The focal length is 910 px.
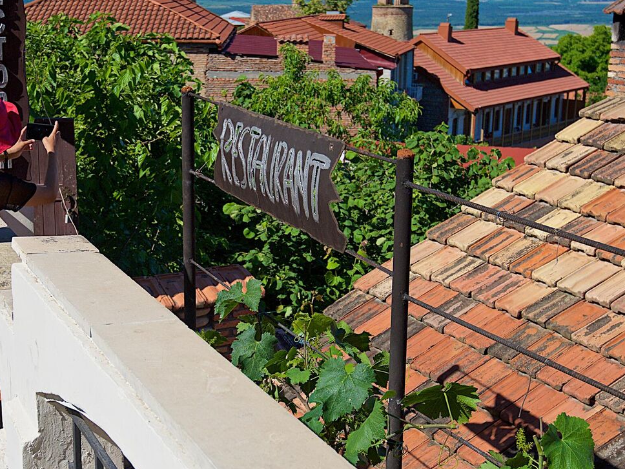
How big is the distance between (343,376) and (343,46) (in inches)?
1871

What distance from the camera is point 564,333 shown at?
453 cm

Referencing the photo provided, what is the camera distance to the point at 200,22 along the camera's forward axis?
1286 inches

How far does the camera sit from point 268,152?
9.72 ft

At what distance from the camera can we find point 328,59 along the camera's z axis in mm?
36456

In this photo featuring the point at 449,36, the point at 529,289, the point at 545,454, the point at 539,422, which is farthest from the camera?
the point at 449,36

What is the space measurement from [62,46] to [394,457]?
651 cm

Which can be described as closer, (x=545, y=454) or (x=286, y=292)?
(x=545, y=454)

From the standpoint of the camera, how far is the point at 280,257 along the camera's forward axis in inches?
313

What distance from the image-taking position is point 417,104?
1710 cm

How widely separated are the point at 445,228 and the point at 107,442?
3115mm

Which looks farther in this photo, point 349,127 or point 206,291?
point 349,127

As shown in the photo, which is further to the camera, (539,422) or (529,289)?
(529,289)

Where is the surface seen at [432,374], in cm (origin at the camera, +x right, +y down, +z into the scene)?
(56, 66, 441)

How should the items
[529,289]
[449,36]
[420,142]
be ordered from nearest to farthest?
[529,289] → [420,142] → [449,36]

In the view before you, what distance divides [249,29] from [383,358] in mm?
43993

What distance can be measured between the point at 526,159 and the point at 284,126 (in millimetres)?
3593

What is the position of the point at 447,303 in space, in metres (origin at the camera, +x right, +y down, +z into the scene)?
(0.73, 0.37, 5.08)

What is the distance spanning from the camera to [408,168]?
227cm

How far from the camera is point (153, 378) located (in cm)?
219

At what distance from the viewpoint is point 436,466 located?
144 inches

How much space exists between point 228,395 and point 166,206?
505 cm

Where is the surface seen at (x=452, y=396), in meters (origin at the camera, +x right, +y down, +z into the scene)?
(0.37, 0.43, 2.47)
